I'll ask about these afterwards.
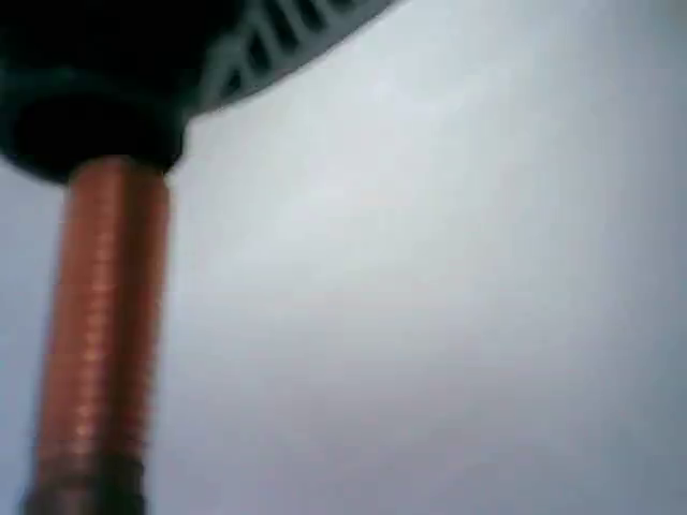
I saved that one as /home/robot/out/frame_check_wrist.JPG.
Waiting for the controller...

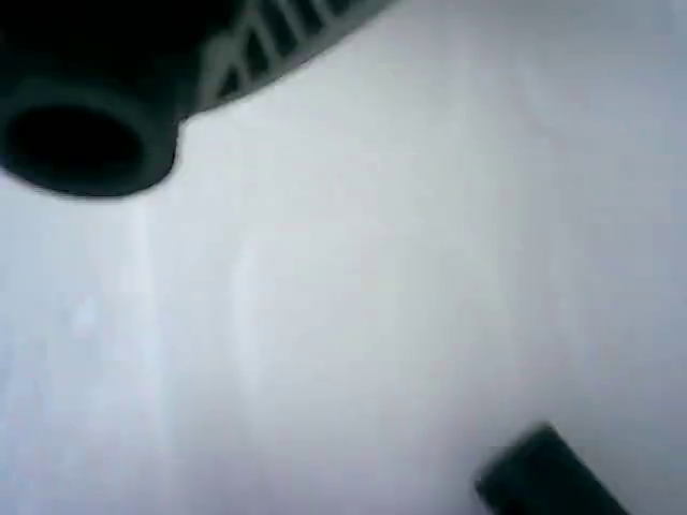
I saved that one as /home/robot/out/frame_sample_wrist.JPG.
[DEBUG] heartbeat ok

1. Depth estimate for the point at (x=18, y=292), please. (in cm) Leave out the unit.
23.3
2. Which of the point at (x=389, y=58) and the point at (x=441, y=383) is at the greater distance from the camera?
point at (x=441, y=383)
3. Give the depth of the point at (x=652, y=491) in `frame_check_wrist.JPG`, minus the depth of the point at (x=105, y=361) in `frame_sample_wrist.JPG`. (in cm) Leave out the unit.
-4.6
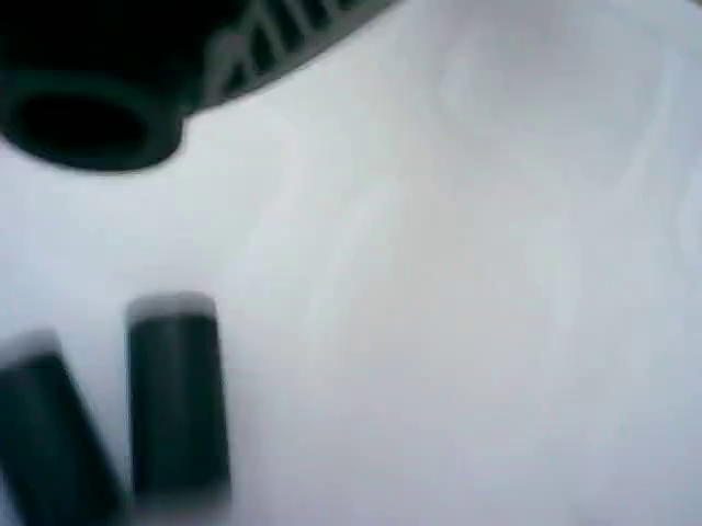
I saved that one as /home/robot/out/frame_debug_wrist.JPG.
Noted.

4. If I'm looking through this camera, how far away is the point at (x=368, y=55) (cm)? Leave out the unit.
22.4
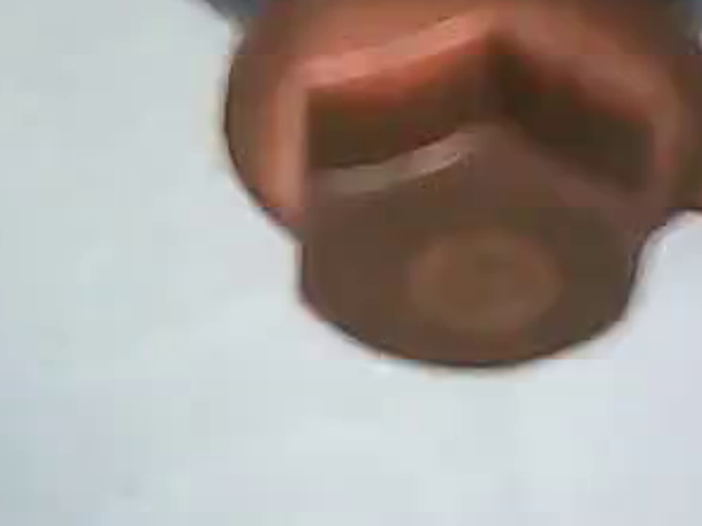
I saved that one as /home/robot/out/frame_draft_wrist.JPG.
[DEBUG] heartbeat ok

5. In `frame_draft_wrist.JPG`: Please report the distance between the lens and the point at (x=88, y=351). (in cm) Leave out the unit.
31.7
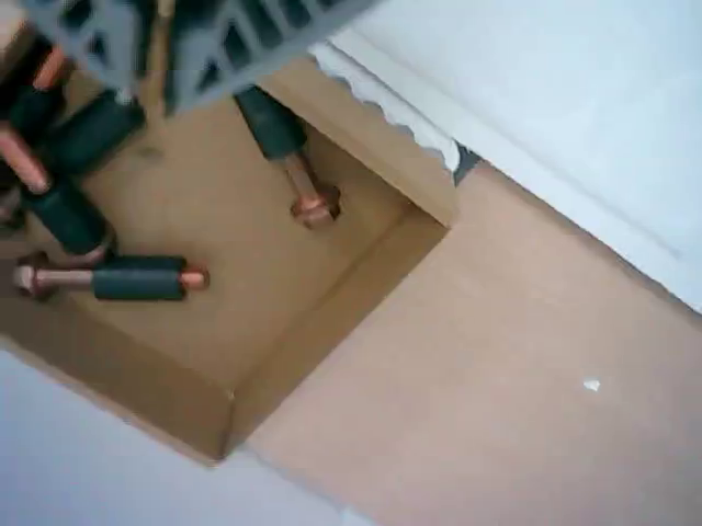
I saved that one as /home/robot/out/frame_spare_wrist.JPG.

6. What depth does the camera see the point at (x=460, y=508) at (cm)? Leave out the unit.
35.7
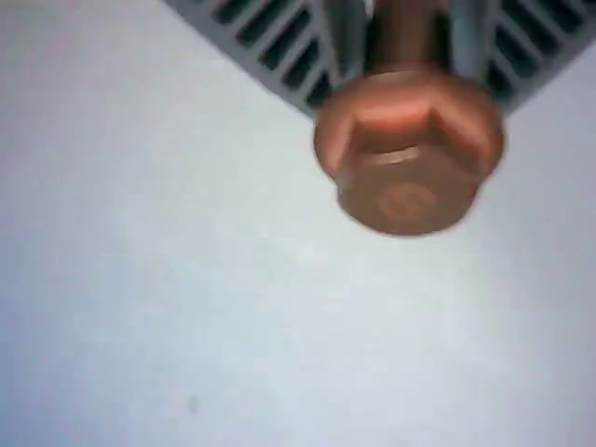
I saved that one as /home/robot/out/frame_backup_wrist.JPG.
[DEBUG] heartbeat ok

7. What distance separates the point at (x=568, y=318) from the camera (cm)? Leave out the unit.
20.4
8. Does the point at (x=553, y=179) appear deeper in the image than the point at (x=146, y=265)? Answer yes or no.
no
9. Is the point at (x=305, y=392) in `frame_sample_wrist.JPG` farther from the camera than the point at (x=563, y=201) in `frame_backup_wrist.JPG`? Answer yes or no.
yes
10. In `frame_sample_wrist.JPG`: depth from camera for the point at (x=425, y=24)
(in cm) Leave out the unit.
18.5
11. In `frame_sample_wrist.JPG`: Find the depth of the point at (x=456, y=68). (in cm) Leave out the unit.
19.0
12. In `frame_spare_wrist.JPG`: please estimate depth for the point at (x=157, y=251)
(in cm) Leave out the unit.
29.2
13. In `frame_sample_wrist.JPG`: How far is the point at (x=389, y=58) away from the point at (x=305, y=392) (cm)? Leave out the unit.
15.9
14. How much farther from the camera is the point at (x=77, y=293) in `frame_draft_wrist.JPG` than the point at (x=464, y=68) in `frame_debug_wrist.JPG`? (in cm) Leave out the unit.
9.4
